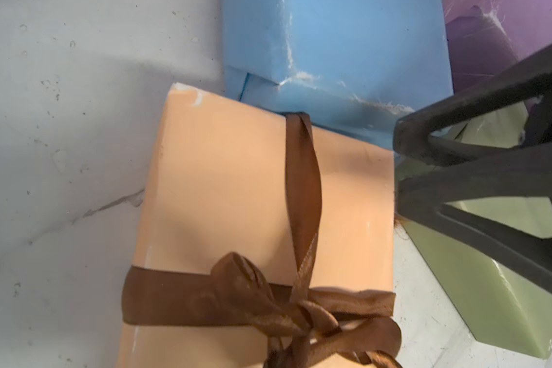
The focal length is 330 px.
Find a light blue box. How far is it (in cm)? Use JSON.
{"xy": [334, 37], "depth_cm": 16.7}
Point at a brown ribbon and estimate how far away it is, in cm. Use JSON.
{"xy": [299, 316], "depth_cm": 13.2}
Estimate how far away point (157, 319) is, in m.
0.124
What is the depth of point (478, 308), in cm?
27.7
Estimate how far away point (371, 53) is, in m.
0.179
